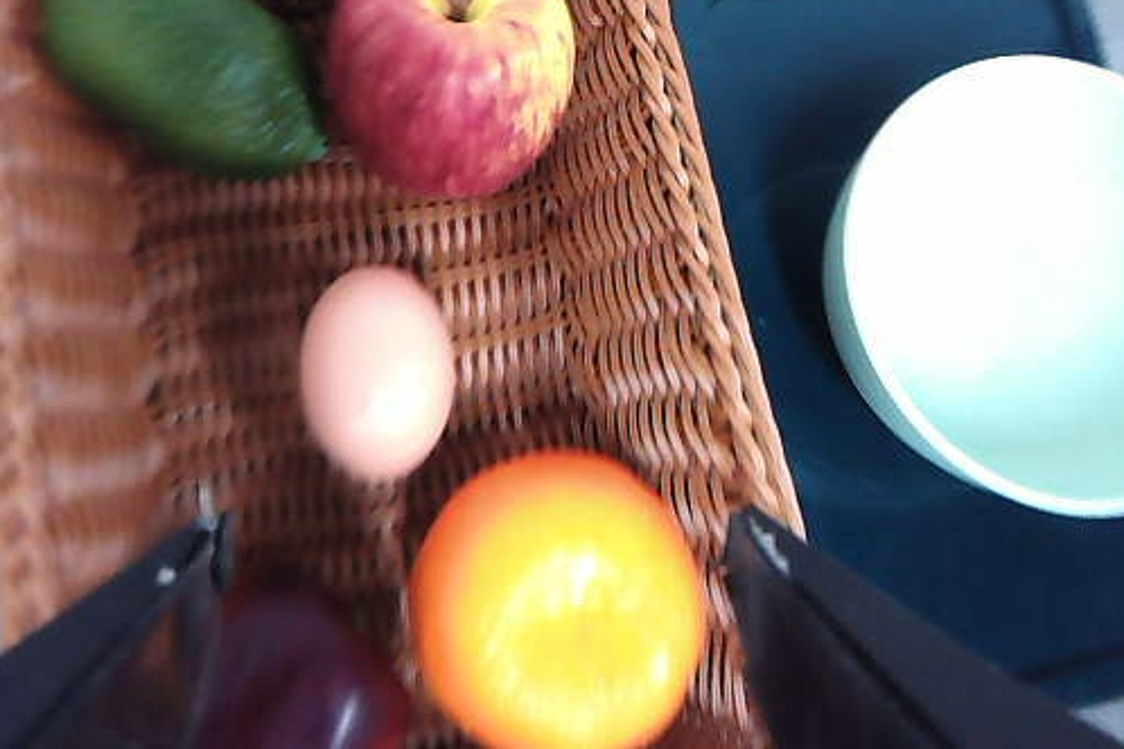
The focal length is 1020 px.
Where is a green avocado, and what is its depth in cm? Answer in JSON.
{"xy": [179, 57], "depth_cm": 27.3}
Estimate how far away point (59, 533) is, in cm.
25.1
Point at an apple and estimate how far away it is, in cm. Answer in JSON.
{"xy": [454, 62], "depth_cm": 26.4}
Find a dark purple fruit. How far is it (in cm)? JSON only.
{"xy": [292, 716], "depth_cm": 23.8}
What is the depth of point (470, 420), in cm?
32.0
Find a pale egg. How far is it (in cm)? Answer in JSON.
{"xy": [375, 368], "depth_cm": 27.8}
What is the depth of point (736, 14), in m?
0.371
